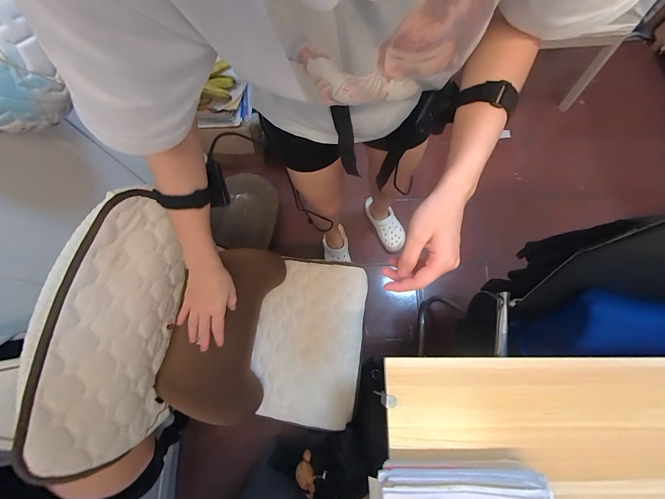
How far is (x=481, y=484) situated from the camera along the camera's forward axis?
404 mm

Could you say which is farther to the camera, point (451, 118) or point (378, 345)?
point (378, 345)

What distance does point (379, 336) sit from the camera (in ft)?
4.054

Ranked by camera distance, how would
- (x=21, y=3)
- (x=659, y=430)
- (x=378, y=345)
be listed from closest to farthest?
1. (x=21, y=3)
2. (x=659, y=430)
3. (x=378, y=345)

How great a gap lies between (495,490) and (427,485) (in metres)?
0.087

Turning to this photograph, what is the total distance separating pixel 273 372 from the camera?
2.547 feet

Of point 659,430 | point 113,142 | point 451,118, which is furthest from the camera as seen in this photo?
point 659,430

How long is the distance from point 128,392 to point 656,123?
95.53 inches

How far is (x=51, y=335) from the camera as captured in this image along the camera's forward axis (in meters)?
0.412

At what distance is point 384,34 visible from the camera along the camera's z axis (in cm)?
25.5

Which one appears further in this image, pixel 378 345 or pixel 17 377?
pixel 378 345

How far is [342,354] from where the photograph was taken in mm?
782

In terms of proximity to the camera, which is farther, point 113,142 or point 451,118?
point 451,118

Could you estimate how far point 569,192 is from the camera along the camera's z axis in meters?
1.700

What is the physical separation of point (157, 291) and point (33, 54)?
362 mm

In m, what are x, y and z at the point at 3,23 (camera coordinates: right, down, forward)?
(-0.380, -0.261, 0.347)

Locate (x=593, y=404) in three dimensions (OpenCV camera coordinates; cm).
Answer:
(43.7, 26.0, 50.3)

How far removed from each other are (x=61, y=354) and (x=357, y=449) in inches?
21.95

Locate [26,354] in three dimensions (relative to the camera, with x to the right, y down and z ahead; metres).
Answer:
(-0.404, 0.138, 0.396)

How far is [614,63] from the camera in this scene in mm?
1606

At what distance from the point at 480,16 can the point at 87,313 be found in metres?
0.603

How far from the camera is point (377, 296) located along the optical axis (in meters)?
1.283

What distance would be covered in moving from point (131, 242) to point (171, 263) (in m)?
0.085
